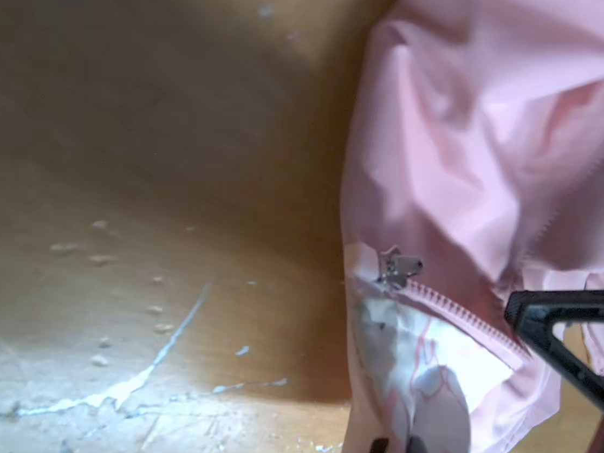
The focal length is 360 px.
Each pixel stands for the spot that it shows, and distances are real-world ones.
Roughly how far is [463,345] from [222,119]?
0.107m

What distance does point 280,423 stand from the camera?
0.163 m

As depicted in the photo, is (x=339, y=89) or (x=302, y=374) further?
(x=302, y=374)

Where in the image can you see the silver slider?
(398, 271)

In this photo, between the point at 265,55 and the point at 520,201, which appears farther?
the point at 520,201

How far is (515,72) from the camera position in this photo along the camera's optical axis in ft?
0.388

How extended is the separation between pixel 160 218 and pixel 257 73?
0.168ft

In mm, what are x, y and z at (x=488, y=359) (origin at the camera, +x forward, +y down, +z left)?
(124, 48, -71)

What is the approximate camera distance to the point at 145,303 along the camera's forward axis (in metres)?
0.127

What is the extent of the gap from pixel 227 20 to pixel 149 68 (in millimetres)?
26

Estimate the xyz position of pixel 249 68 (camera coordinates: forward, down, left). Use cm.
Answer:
(12.5, -4.6, 1.4)

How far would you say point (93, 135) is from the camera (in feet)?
0.367

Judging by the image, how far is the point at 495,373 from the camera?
129mm

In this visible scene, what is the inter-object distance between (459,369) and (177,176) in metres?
0.110

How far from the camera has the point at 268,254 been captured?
14.2cm

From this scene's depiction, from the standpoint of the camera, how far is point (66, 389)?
0.401ft

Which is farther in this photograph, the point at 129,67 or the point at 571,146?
the point at 571,146

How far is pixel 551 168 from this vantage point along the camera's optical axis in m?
0.145
